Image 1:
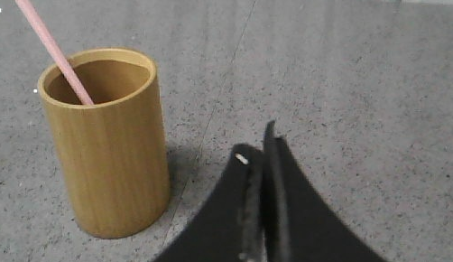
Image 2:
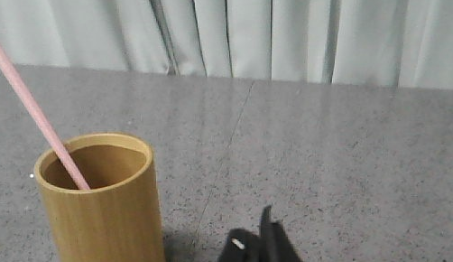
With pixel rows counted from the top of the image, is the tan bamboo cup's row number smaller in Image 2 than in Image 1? no
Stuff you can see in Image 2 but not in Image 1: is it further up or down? up
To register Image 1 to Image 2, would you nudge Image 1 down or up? down
